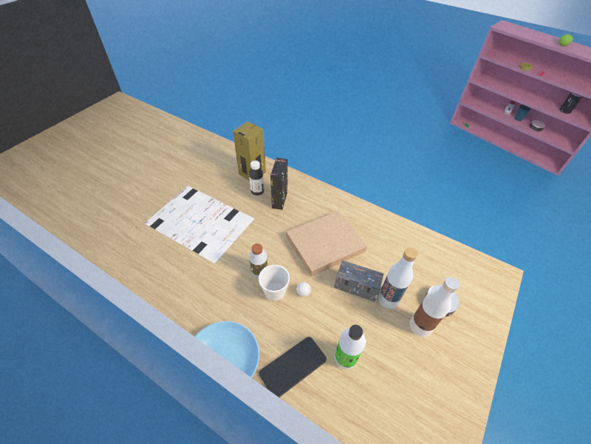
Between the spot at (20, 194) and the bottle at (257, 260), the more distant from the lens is the spot at (20, 194).
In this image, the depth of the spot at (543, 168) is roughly 230.2 centimeters.
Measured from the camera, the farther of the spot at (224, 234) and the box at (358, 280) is the spot at (224, 234).
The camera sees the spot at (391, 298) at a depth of 91.6 centimeters.
